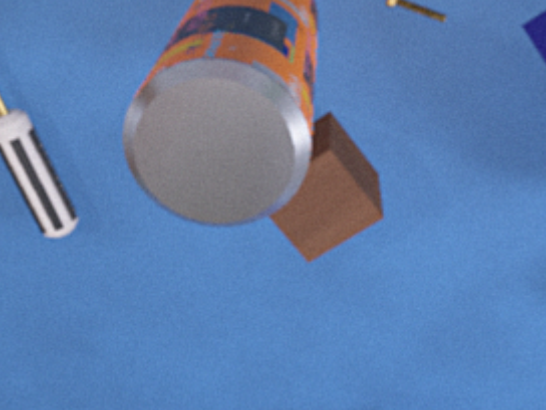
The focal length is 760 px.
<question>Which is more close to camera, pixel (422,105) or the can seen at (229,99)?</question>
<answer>Between pixel (422,105) and the can seen at (229,99), the lens is nearest to the can seen at (229,99).</answer>
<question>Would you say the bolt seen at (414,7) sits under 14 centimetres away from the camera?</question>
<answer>No</answer>
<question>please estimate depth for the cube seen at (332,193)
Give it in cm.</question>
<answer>The cube seen at (332,193) lies at roughly 32.4 centimetres from the camera.</answer>
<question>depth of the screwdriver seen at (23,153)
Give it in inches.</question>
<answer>The screwdriver seen at (23,153) appears at a camera distance of 13.8 inches.</answer>
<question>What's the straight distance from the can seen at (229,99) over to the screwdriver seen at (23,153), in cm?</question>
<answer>The 3D distance between the can seen at (229,99) and the screwdriver seen at (23,153) comes to 17.8 centimetres.</answer>
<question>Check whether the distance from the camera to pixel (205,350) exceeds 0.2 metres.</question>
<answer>Yes</answer>
